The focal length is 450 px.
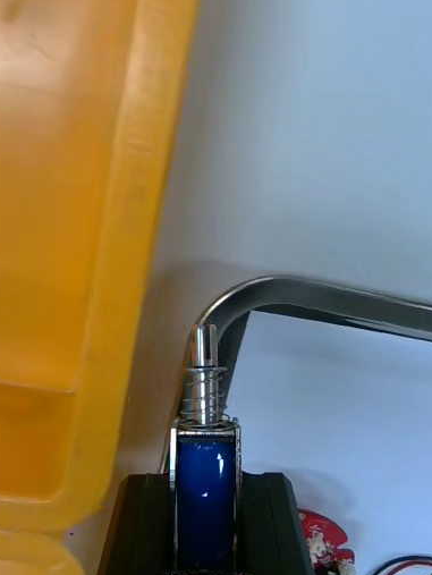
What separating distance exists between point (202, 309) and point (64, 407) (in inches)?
3.14

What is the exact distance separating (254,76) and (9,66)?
10.1 cm

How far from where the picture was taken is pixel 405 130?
200 mm

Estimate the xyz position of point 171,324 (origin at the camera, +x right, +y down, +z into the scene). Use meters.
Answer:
(-0.021, 0.018, 0.215)

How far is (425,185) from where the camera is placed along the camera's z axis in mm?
208

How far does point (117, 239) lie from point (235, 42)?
107 mm

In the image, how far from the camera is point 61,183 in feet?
0.63

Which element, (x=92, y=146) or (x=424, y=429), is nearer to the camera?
(x=92, y=146)

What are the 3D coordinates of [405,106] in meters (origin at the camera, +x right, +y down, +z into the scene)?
(0.084, -0.081, 0.197)

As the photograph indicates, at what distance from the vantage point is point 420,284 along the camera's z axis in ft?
0.73

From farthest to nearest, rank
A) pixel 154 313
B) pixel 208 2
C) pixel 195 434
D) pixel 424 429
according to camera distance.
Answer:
pixel 424 429, pixel 154 313, pixel 208 2, pixel 195 434

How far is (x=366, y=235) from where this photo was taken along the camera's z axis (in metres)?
0.21

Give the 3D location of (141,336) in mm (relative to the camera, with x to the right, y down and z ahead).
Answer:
(-36, 23, 215)

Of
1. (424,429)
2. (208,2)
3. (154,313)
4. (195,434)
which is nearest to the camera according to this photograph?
(195,434)

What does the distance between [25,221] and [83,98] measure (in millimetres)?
59

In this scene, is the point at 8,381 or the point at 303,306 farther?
the point at 8,381

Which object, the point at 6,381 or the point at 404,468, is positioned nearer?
the point at 6,381

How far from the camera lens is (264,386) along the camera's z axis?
22.7 centimetres

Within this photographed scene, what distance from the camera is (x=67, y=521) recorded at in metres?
0.16

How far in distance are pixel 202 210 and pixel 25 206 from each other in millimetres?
78

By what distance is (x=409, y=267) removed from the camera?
21.9cm

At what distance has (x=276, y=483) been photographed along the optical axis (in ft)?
0.33

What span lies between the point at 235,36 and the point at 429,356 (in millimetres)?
181
